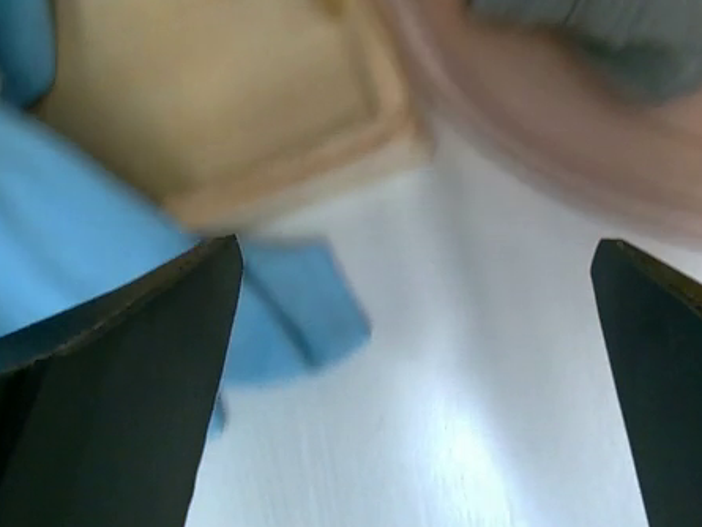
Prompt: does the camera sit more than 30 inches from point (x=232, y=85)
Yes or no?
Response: No

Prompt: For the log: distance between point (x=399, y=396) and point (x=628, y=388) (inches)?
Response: 8.2 inches

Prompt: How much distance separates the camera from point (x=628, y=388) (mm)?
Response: 124 millimetres

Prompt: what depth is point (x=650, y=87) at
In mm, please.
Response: 273 millimetres

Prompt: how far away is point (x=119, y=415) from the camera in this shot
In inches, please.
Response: 3.9 inches

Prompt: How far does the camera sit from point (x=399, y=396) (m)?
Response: 0.325 metres

